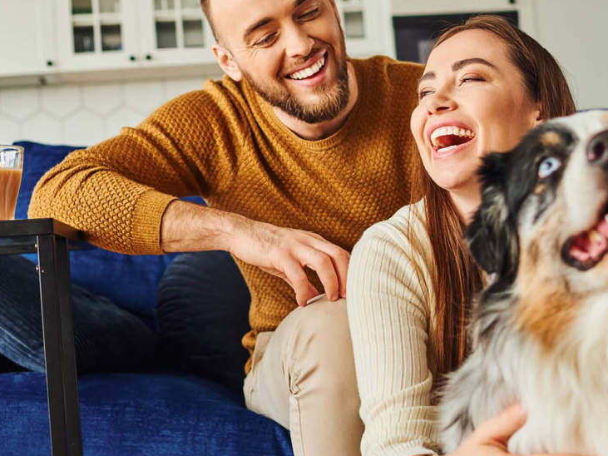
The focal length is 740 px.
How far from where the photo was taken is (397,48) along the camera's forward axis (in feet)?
14.2

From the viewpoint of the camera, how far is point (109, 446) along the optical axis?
1454 millimetres

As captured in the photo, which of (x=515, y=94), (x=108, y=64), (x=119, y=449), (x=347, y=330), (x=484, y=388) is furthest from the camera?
(x=108, y=64)

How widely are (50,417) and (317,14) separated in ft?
3.32

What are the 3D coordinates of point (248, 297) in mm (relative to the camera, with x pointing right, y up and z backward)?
(-148, -186, -2008)

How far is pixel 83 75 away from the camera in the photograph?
4.65 metres

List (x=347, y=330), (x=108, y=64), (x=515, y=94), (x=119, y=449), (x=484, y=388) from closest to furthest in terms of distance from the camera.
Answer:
1. (x=484, y=388)
2. (x=515, y=94)
3. (x=347, y=330)
4. (x=119, y=449)
5. (x=108, y=64)

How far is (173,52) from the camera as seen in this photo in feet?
14.9

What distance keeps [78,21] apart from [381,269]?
4028 mm

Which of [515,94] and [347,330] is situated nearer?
[515,94]

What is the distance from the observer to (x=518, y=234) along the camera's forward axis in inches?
29.5

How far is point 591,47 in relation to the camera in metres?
4.25

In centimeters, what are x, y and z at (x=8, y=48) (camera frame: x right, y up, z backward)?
(-175, 106, -449)

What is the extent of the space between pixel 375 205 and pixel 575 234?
3.06ft

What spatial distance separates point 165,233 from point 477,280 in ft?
2.11

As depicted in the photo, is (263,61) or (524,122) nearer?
(524,122)

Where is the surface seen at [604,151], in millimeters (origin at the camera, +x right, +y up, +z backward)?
(267, 68, -643)

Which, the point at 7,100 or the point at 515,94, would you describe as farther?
the point at 7,100

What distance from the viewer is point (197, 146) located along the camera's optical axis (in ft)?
5.55

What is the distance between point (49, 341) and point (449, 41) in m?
0.75

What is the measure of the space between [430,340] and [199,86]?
396 cm

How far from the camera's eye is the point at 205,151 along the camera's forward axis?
5.57ft

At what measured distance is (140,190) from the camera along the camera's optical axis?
4.67 ft
